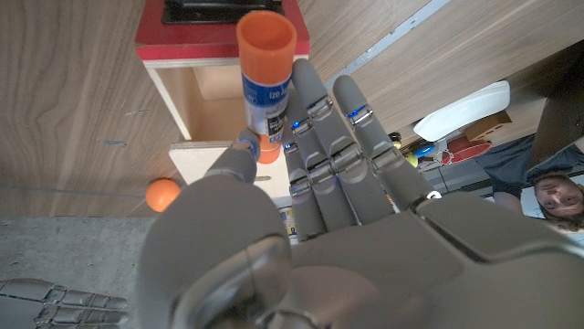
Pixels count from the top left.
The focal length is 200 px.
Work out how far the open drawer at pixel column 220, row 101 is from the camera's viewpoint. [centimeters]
About 26.1cm

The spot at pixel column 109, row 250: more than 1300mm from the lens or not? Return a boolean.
False

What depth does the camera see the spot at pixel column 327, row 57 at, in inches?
About 10.8in

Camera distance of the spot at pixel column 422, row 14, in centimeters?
About 24.4cm

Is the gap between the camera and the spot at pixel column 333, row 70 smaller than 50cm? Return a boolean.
True

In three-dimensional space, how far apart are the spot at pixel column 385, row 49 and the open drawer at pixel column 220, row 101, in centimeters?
About 23.4cm

